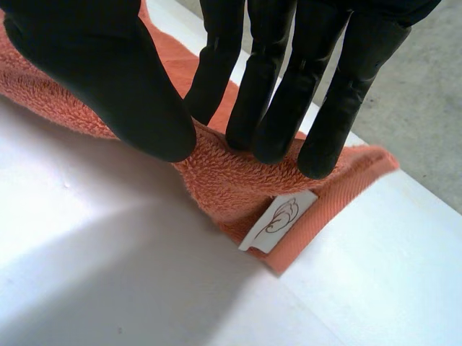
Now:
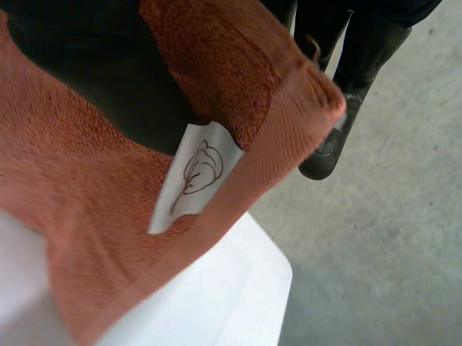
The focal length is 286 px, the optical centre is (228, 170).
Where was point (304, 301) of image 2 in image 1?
out of view
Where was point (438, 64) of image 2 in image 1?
out of view
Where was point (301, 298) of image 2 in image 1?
out of view
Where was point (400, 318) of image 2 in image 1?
out of view
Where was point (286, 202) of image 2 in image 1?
out of view
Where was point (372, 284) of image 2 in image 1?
out of view
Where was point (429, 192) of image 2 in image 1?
out of view
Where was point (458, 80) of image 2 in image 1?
out of view
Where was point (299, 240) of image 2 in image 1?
out of view
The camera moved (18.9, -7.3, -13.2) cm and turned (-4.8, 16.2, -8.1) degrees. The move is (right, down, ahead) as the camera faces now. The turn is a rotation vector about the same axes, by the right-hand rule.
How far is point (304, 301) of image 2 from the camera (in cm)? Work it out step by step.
In image 1: out of view, so can't triangulate
Depth by eye ≈ 84.6 cm
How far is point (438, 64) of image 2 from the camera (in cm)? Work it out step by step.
In image 1: out of view, so can't triangulate
Depth by eye ≈ 59.1 cm
